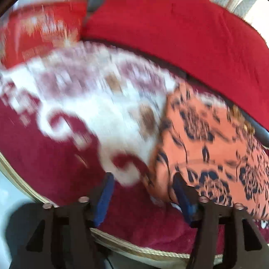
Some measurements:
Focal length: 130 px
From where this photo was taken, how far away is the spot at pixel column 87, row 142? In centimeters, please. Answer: Looks like 17.0 cm.
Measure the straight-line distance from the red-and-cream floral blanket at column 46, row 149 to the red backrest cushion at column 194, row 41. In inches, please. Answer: I'd say 21.2 in.
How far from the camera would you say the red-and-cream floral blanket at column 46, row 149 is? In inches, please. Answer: I'd estimate 5.7 in.
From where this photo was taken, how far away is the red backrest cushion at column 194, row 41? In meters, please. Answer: It's 0.341 m away.
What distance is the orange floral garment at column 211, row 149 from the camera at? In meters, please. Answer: 0.188 m or so.
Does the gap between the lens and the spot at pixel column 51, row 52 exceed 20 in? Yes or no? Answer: no
